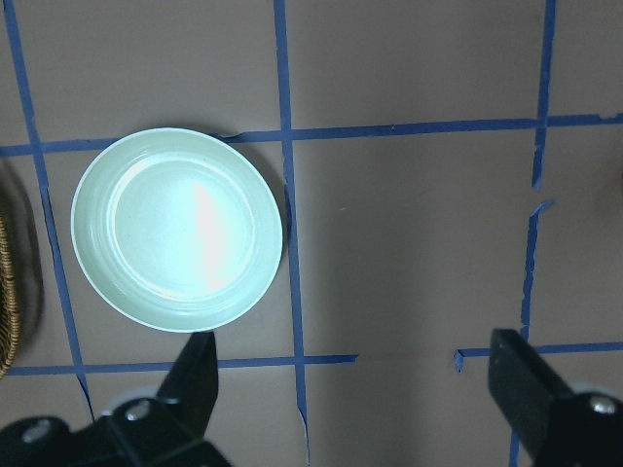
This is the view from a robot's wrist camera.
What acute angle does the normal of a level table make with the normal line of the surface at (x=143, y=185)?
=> 4°
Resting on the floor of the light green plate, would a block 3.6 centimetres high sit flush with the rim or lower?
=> nope
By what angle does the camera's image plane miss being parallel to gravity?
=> 75°
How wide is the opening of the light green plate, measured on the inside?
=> 18.7 centimetres
